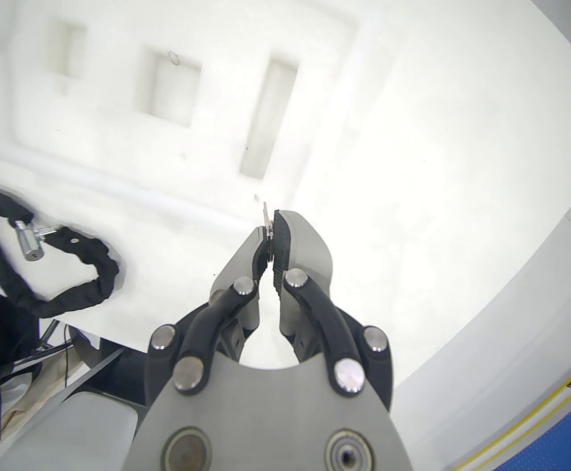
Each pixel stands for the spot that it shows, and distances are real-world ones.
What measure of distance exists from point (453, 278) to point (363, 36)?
29.5 cm

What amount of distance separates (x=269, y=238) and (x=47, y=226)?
0.31 meters

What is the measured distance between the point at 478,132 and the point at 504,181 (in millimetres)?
69

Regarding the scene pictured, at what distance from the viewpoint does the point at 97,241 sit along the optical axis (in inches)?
9.74

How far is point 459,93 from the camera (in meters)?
0.19

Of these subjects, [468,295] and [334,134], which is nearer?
[334,134]

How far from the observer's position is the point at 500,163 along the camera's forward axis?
0.687 feet

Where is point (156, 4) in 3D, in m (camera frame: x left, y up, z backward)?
(0.088, 0.169, -0.144)

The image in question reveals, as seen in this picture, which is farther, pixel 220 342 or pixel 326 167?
pixel 326 167

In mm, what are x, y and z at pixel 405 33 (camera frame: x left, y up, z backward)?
(-114, 172, -170)

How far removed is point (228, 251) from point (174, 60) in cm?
19.0

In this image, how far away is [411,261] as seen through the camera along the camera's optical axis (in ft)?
0.85

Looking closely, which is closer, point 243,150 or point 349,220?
point 243,150

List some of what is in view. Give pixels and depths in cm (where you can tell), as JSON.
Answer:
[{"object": "foam tray", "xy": [112, 187], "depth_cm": 19.4}, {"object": "small metal key", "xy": [267, 220]}, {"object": "cylinder", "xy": [26, 243]}]

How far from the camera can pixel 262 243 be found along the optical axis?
0.11 meters

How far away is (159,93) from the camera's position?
6.75 inches

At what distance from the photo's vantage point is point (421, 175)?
0.22 metres

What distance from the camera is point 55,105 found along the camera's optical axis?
169 millimetres
